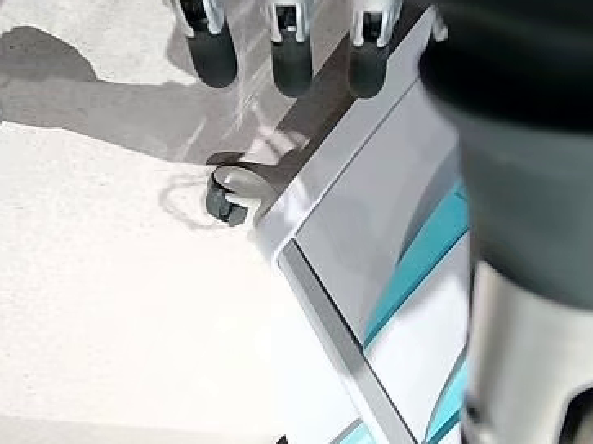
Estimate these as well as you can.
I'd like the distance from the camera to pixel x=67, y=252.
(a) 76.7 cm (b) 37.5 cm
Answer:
(a) 76.7 cm
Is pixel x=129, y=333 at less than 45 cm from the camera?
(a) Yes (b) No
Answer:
(b) No
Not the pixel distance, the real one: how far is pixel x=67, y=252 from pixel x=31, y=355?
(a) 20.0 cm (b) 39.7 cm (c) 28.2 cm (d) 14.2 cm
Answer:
(a) 20.0 cm
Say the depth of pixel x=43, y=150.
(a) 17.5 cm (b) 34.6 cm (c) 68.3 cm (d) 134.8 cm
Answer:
(c) 68.3 cm
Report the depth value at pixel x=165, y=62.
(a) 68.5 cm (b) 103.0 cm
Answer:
(a) 68.5 cm
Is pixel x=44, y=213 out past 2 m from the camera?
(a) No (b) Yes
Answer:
(a) No
